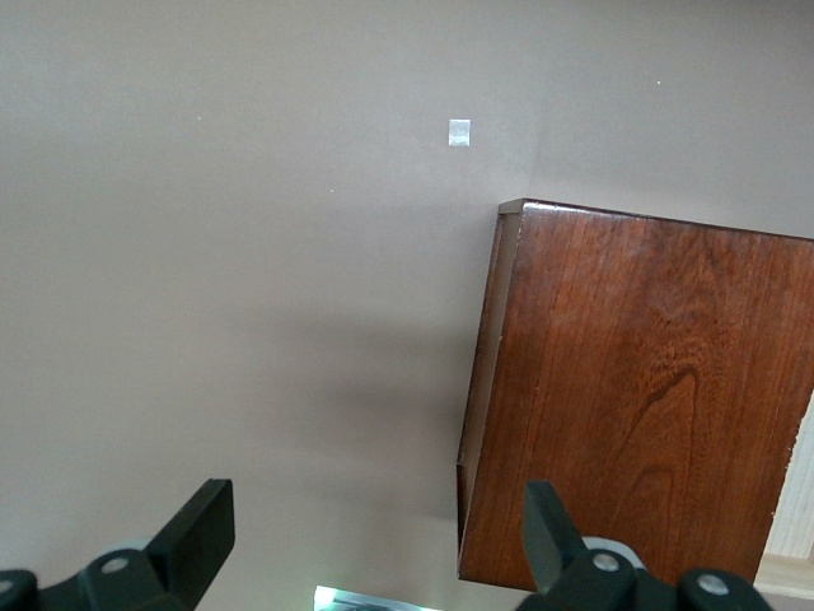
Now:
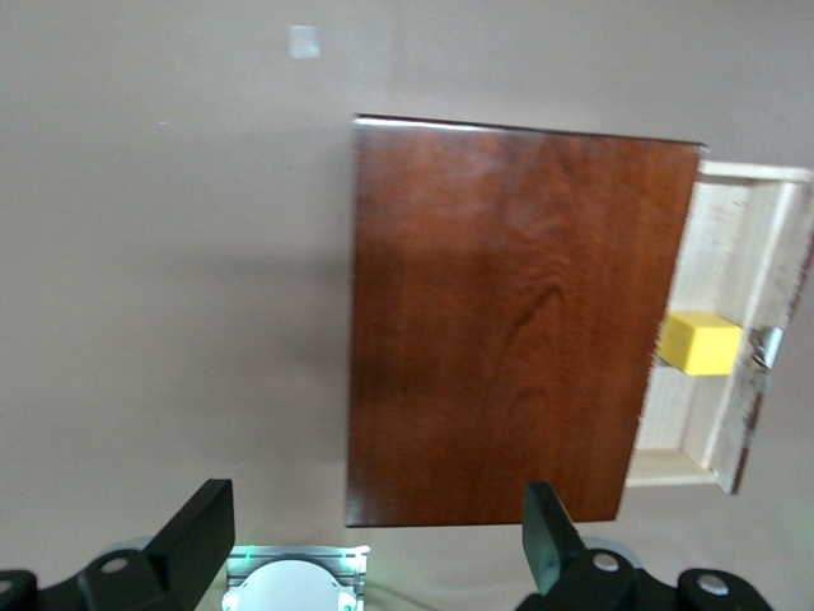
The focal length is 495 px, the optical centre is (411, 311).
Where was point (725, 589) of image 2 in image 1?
on the gripper
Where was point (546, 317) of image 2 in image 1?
[679, 396]
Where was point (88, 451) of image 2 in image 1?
[214, 470]
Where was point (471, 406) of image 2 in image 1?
[596, 474]
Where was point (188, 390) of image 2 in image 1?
[310, 426]
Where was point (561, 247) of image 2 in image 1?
[700, 331]
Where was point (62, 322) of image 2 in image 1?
[217, 351]
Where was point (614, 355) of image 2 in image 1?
[748, 443]
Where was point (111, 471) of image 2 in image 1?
hidden
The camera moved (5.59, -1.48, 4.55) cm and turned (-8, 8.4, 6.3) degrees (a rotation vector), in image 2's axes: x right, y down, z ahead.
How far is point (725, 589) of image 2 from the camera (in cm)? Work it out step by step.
In image 1: it moves with the camera, so can't triangulate
Depth ≈ 9.2 cm
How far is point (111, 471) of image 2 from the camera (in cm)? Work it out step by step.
In image 1: hidden, so can't triangulate
Depth ≈ 62.9 cm
